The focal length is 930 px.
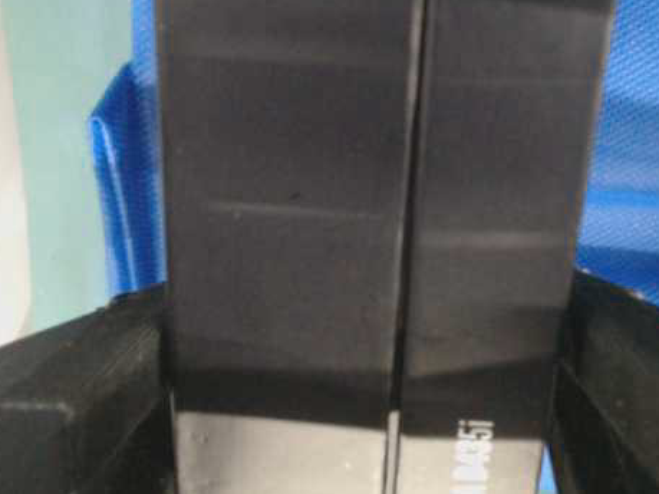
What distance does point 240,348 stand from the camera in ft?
0.375

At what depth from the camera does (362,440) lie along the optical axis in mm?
120

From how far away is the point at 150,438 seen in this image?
0.425 feet

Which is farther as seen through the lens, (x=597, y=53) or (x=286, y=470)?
(x=286, y=470)

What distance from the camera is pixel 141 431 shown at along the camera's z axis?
0.129 metres

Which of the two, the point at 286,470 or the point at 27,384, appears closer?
the point at 27,384

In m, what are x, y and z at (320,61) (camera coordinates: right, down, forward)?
(-0.001, -0.020, 0.099)

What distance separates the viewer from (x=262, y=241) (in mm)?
108

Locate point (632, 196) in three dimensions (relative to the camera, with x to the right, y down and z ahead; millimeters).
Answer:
(68, -11, 207)

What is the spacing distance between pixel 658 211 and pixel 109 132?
0.121 meters

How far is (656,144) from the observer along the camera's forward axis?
0.648 feet

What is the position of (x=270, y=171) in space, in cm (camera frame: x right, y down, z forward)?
(-0.7, -0.8, 10.4)

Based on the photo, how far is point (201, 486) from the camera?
0.404 feet

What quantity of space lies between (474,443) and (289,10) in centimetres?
6.0

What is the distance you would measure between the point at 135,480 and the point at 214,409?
17 mm

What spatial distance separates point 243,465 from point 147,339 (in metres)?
0.021

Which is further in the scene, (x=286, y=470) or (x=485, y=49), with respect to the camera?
(x=286, y=470)

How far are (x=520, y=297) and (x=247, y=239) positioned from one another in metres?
0.033

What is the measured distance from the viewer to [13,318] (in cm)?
18.4

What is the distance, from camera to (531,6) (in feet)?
0.318

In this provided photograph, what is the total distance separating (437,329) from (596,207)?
0.360 ft
